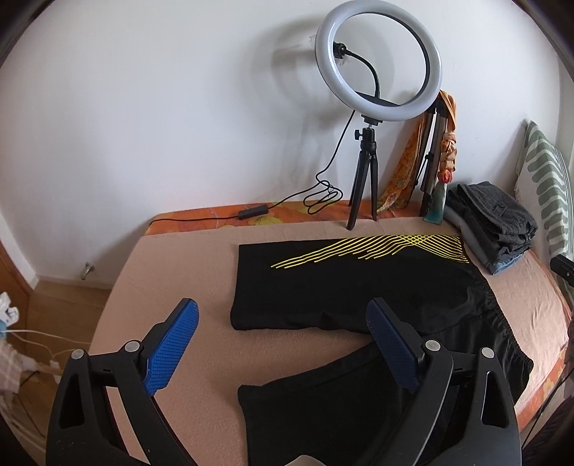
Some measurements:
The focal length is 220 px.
### Q: distance between the surface at (443, 86) and the surface at (307, 155)?
A. 37.9cm B. 19.0cm
A

### Looking at this photo, what's the depth of the surface at (307, 155)?
A. 45.2cm B. 12.5cm C. 19.2cm D. 29.5cm
A

### How far is the surface at (375, 310) from where the picture was taken?
A. 20.4cm B. 88.8cm C. 42.6cm D. 9.8cm
D

### which is nearer, the surface at (272, 283) or the surface at (353, 322)
A. the surface at (272, 283) B. the surface at (353, 322)
B

